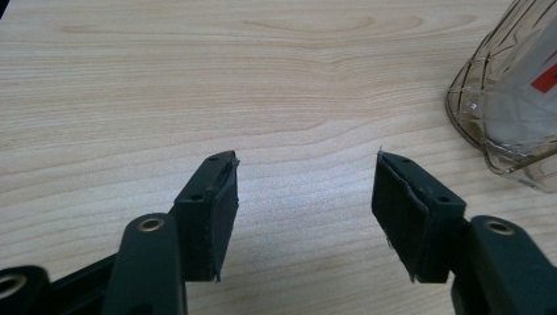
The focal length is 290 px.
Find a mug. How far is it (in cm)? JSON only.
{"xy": [512, 99], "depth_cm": 13.5}
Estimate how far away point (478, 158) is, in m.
0.159
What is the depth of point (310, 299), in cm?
11.5
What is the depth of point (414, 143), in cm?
16.1
